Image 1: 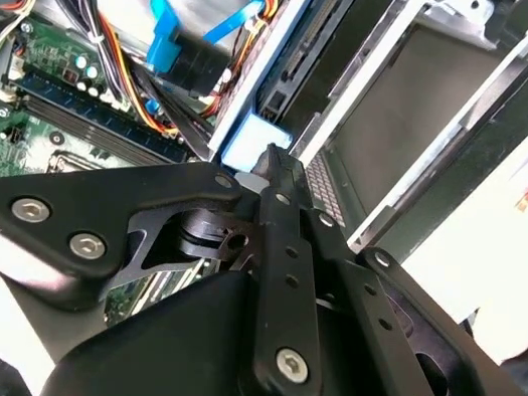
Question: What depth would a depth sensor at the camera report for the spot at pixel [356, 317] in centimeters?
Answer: 8.7

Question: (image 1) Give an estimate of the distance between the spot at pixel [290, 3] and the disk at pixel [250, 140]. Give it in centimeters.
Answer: 5.8

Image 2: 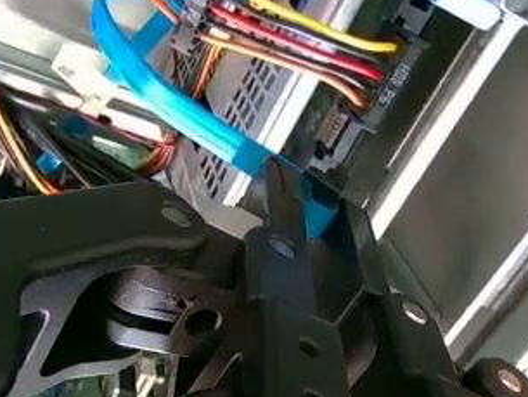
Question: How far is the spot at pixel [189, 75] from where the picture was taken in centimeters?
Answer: 25.3

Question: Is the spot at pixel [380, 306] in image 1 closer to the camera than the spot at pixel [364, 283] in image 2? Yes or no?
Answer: Yes

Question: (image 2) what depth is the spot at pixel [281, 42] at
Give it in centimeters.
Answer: 15.9

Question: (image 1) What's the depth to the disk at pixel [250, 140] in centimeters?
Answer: 17.7

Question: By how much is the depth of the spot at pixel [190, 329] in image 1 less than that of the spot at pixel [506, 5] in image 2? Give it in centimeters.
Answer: 10.2

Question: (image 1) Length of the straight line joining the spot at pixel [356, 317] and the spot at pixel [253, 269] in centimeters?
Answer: 2.5

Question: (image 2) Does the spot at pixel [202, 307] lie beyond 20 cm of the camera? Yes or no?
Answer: No

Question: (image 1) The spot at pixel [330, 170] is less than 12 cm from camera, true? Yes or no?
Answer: No

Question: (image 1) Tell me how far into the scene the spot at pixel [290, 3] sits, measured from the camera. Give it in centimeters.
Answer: 15.8

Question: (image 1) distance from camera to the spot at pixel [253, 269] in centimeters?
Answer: 9.1

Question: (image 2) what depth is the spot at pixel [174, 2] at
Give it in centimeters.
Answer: 16.3

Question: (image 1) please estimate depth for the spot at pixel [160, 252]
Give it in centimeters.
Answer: 11.0

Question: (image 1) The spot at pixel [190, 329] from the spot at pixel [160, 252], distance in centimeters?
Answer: 4.2

